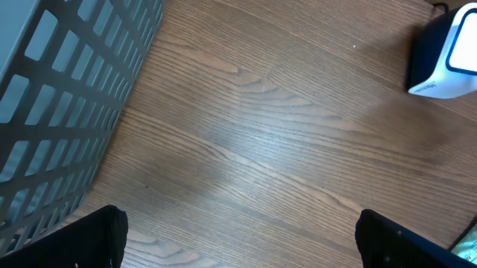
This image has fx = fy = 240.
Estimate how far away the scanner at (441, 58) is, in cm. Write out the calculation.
Actual span ~ 13.1 cm
Opposite edges: (441, 15), (441, 98)
Span in pixels = 98 - 15 = 83 px
Depth = focal length * actual span / span in pixels = 240 * 13.1 / 83 = 37.9 cm
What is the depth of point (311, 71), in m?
0.39
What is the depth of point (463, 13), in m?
0.34
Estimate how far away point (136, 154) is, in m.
0.35
